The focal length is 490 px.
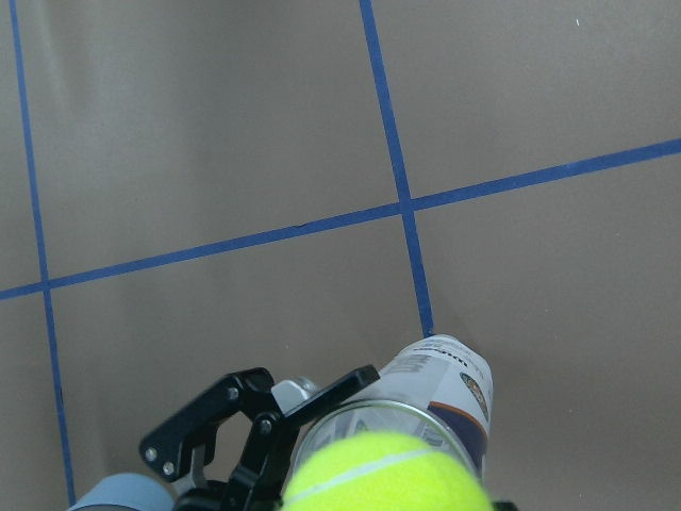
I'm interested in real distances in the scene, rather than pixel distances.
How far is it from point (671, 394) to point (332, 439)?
0.293 meters

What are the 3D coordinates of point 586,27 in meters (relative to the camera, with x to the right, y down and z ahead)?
(0.181, -0.167, 0.360)

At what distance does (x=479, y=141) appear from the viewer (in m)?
0.385

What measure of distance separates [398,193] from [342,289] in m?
0.094

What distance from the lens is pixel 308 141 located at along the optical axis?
43.2 centimetres

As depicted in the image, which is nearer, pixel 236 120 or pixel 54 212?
pixel 236 120

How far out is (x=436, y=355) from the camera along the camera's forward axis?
0.286m

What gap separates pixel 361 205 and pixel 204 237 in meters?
0.157

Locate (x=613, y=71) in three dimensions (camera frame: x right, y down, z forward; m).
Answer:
(0.197, -0.132, 0.354)

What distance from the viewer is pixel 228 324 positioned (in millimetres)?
456

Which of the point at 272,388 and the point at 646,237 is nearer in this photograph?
the point at 272,388

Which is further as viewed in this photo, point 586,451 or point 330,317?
point 330,317

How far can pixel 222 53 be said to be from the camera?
1.514 feet

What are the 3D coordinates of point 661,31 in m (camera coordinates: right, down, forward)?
(0.226, -0.157, 0.345)

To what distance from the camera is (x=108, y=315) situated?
50.2 centimetres

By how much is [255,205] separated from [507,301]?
0.759 ft

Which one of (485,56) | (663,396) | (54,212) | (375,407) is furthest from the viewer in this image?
(54,212)

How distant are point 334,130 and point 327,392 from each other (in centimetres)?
28.7

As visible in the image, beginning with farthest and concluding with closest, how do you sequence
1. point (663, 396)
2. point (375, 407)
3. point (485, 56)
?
point (485, 56) > point (663, 396) > point (375, 407)

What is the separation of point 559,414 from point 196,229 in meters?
0.348

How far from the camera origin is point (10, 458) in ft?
1.785

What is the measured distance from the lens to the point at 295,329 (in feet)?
1.423

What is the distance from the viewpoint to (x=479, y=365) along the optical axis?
0.326 m
